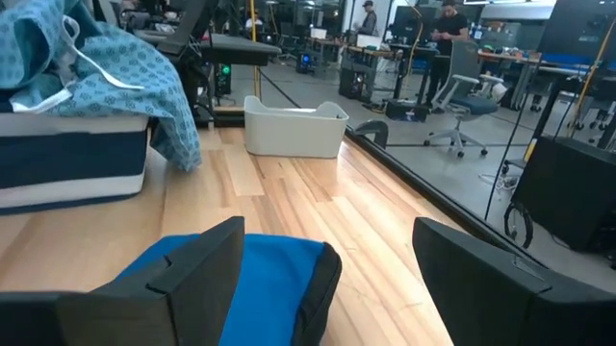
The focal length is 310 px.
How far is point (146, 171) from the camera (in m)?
0.475
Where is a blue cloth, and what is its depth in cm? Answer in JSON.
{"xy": [33, 46], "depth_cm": 28.4}
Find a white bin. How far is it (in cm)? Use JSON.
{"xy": [294, 133], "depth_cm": 56.7}
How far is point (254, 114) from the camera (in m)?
0.544
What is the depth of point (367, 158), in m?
0.634
